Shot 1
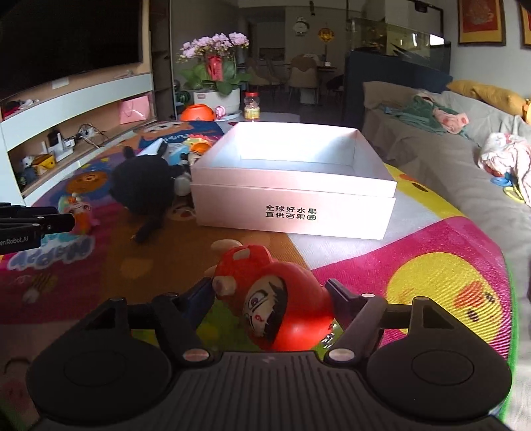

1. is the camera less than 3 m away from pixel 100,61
Yes.
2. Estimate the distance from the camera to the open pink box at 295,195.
About 0.223 m.
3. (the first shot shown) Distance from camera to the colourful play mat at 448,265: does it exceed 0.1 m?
Yes.
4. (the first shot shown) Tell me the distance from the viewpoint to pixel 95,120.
About 1.749 m.
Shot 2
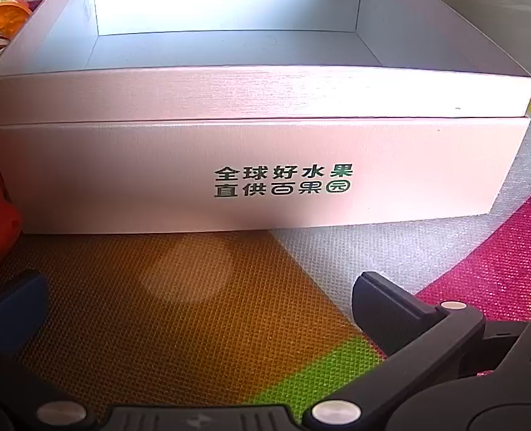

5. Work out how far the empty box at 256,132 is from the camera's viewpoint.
About 0.145 m.
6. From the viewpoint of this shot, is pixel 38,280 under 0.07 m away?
No.
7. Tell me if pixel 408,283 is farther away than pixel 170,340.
Yes.
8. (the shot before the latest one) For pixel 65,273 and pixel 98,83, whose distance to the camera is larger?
Pixel 98,83.
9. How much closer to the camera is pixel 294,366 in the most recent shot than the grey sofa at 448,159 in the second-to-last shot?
0.598 m.
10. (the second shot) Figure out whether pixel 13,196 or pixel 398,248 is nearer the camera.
Pixel 13,196.
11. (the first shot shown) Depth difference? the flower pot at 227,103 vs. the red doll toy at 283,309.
About 1.036 m.
